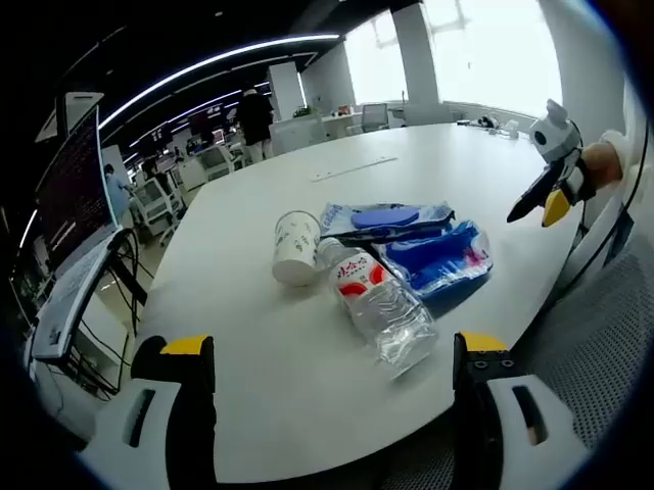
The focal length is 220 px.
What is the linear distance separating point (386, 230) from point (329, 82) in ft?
19.81

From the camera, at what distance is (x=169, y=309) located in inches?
10.72

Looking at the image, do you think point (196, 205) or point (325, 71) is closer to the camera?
point (196, 205)

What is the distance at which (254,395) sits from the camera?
0.527 feet

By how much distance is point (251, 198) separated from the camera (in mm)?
587

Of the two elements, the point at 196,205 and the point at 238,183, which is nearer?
the point at 196,205

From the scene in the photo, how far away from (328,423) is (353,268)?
0.15 metres

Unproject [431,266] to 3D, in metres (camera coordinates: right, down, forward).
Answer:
(0.106, 0.026, 0.215)

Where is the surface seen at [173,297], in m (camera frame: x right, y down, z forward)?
(-0.285, 0.097, 0.296)

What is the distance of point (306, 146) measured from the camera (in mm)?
1657

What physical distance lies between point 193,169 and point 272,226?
4.91 meters

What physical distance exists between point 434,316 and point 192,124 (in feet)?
12.16

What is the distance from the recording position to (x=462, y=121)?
1.30 metres

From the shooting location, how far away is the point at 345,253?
23.4 centimetres

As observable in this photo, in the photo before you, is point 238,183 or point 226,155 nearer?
point 238,183

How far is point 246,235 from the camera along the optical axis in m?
0.41

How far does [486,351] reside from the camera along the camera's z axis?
0.07m

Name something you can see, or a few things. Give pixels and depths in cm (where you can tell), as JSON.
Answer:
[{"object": "paper cup", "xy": [295, 246], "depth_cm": 24.9}, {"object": "worktop", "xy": [308, 398], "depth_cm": 15.6}, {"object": "water bottle", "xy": [378, 301]}]
